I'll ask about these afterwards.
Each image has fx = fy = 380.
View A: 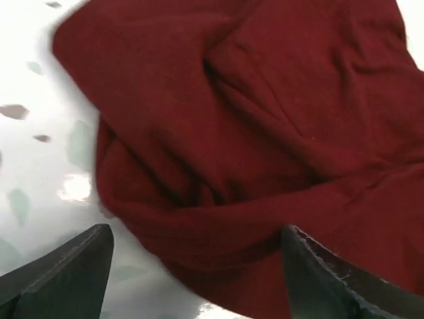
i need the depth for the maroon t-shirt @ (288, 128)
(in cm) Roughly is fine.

18cm

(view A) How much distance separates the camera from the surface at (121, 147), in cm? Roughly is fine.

16cm

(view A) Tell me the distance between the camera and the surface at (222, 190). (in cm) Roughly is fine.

17cm

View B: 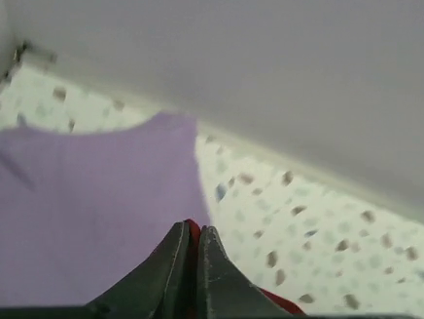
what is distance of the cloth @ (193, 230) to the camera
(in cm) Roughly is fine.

13cm

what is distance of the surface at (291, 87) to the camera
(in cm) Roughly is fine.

46cm

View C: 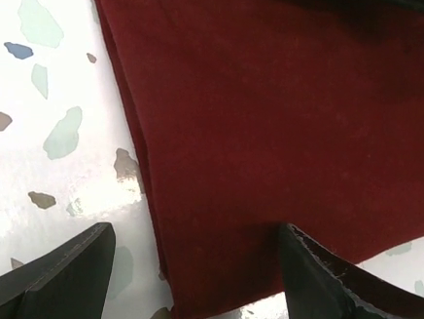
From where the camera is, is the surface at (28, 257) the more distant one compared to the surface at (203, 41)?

nope

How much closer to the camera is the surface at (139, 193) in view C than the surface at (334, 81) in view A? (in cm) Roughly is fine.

5cm

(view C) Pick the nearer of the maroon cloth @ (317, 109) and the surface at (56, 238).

the surface at (56, 238)

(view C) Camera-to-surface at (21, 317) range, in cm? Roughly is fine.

8cm

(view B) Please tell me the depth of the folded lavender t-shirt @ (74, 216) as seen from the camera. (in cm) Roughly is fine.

39cm

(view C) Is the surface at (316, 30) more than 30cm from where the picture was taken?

nope

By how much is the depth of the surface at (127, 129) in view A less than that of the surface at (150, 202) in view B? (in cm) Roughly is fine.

26cm

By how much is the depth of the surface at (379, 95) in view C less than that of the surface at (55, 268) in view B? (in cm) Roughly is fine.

17cm

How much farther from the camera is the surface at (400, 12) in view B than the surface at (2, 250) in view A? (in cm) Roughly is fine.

20cm

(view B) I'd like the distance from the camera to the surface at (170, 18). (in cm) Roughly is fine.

42cm

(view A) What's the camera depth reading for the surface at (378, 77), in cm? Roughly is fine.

22cm

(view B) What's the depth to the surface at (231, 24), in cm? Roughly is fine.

41cm

